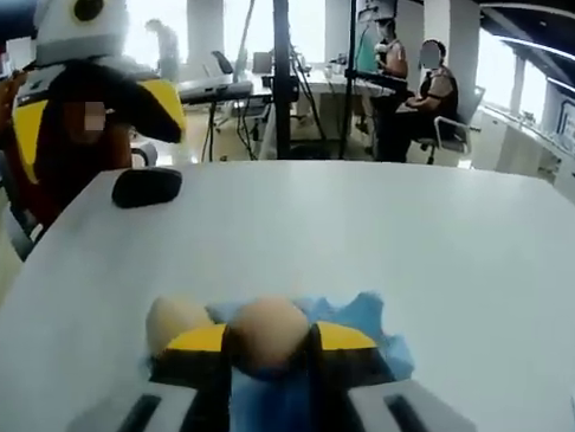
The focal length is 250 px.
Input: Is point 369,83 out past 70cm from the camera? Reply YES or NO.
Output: YES
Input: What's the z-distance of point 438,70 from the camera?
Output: approximately 134cm
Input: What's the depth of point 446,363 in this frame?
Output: approximately 13cm
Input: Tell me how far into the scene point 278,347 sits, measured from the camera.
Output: approximately 10cm
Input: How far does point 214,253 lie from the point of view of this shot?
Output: approximately 21cm
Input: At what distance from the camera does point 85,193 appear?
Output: approximately 29cm
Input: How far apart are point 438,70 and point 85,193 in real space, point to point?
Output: approximately 205cm
